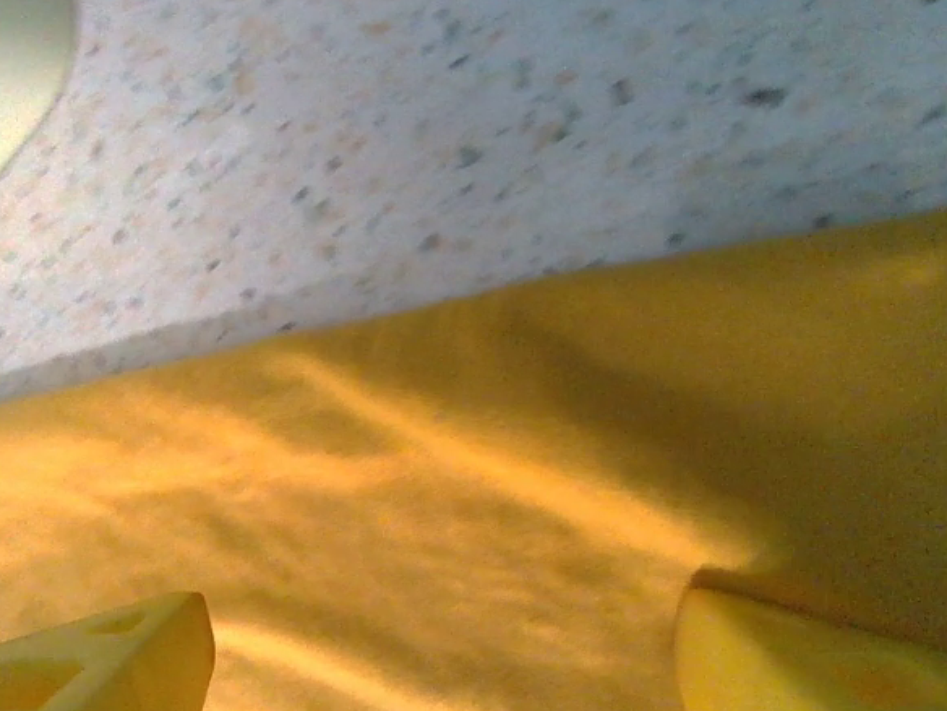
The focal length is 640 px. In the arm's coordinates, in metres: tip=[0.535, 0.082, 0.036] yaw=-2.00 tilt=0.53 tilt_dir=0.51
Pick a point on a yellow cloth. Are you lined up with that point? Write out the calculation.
Yellow cloth: at (446, 515)
Going straight down, the gripper lands at: (485, 574)
Gap right in the picture ≈ -0.008 m
Gap up in the picture ≈ 0.010 m
Picture right, in the arm's axes = (cos(yaw), sin(yaw)) = (cos(-2.00), sin(-2.00)) = (-0.416, -0.909)
Picture up, in the arm's axes = (-sin(yaw), cos(yaw)) = (0.909, -0.416)
Move = gap right · picture right + gap up · picture up = -0.008 · (-0.416, -0.909) + 0.010 · (0.909, -0.416) = (0.012, 0.003) m
Goal = tip + move = (0.535, 0.082) + (0.012, 0.003) = (0.547, 0.085) m
Length of the move = √(0.012² + 0.003²) = 0.012 m
Lined up (within 0.02 m)? 0.012 < 0.02, so yes
